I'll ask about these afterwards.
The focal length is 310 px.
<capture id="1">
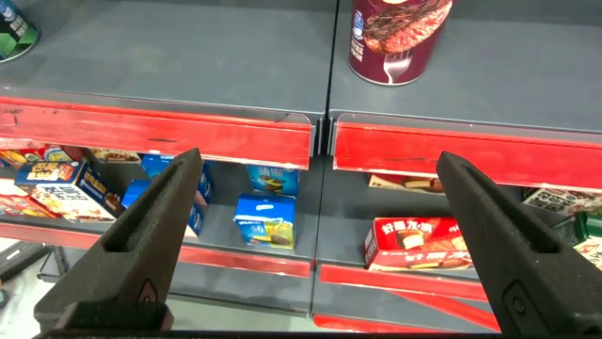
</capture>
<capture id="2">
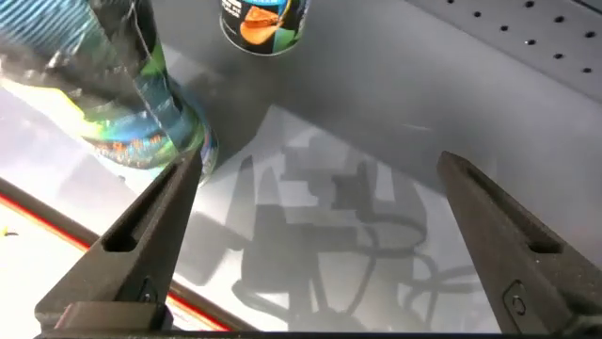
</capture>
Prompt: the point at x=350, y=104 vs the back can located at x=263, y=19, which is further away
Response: point at x=350, y=104

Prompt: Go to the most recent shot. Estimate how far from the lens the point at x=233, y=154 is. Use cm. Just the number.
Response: 24.1

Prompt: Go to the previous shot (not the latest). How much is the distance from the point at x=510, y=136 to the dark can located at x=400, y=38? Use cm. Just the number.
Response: 12.4

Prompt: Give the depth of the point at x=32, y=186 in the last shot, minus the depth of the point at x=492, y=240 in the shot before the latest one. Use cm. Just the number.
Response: 12.6

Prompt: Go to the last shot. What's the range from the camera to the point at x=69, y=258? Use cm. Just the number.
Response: 20.6

